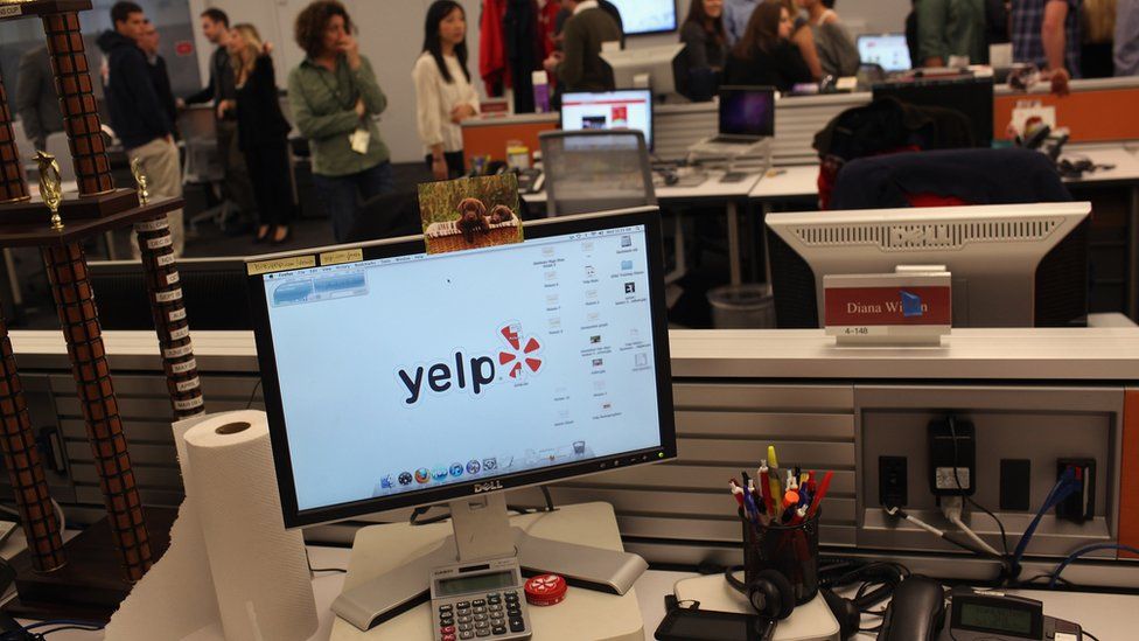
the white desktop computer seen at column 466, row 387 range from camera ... 2.0 m.
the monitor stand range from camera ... 2.0 m.
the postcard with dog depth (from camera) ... 1.9 m.
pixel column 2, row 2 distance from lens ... 2.1 m.
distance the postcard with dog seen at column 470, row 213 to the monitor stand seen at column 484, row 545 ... 0.4 m.
